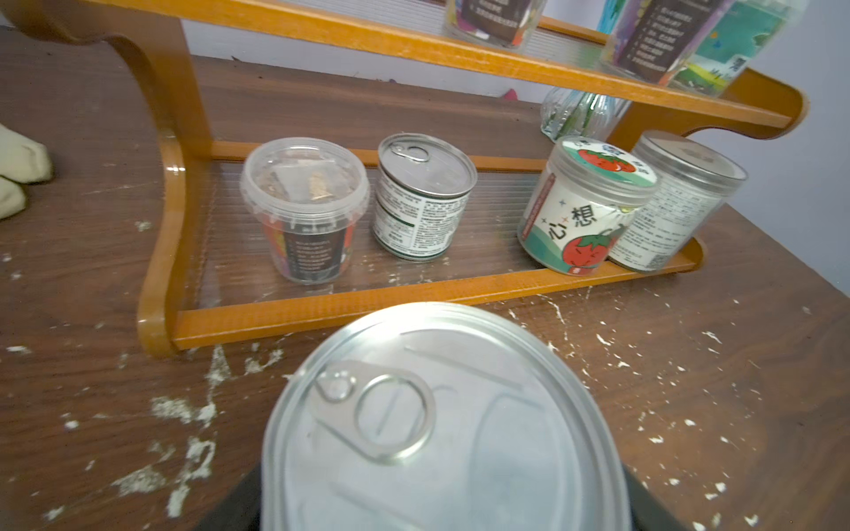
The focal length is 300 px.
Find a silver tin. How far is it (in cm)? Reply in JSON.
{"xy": [425, 193], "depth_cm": 20.2}
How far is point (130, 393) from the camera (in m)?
0.16
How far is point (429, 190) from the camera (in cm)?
20.3
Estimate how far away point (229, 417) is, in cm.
16.1
